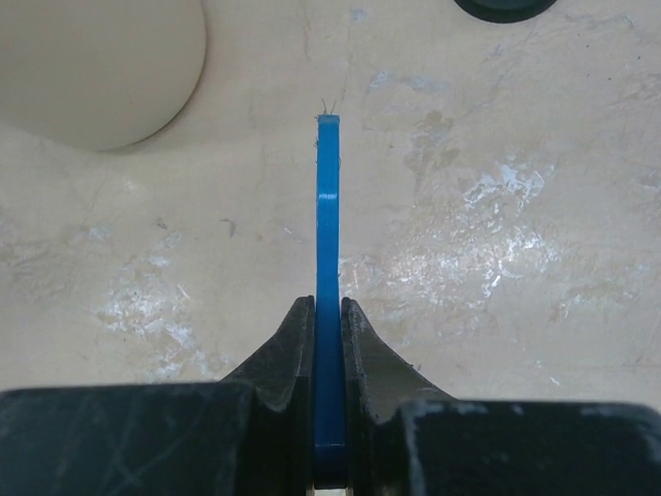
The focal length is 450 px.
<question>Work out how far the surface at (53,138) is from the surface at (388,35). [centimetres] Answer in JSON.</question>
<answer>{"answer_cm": 31.3}</answer>
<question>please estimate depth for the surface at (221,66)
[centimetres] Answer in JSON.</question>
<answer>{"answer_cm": 44.0}</answer>
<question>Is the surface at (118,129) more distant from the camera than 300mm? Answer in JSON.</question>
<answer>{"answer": true}</answer>
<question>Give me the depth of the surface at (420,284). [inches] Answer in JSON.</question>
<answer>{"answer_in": 15.2}</answer>
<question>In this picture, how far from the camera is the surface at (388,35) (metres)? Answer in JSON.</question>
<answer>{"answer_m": 0.416}</answer>
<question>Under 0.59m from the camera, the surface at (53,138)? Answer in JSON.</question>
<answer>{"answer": true}</answer>
